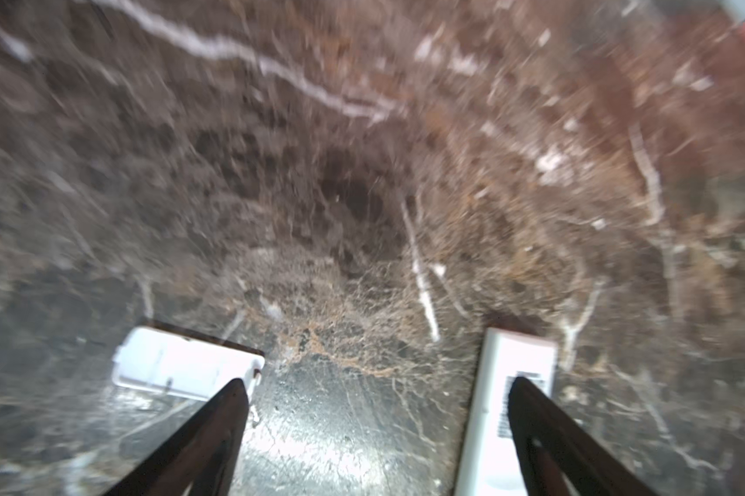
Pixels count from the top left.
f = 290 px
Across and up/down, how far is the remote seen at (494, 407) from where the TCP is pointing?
7.4 centimetres to the right, 8.4 centimetres down

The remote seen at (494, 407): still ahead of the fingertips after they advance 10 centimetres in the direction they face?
no

